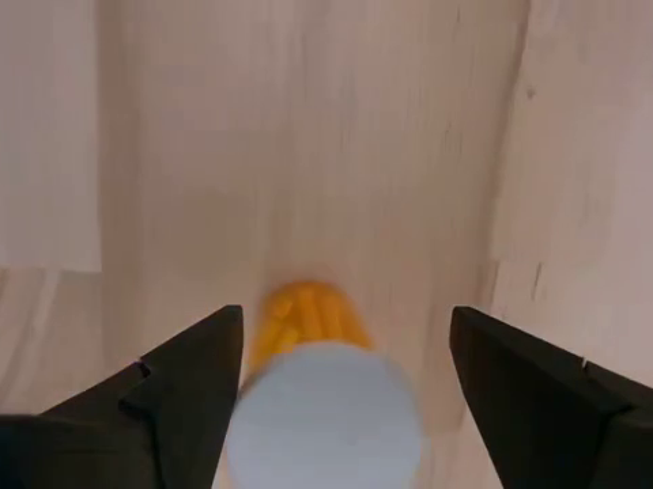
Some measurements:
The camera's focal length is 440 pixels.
<question>Which direction on screen, down or up, brings the white cap @ (x=328, y=406) to the amber bottle @ (x=313, y=315)?</question>
<answer>up</answer>
<question>To get to the amber bottle @ (x=313, y=315), which way along the depth axis does the white cap @ (x=328, y=406) move, closer to the camera or farther from it?</question>
<answer>farther</answer>
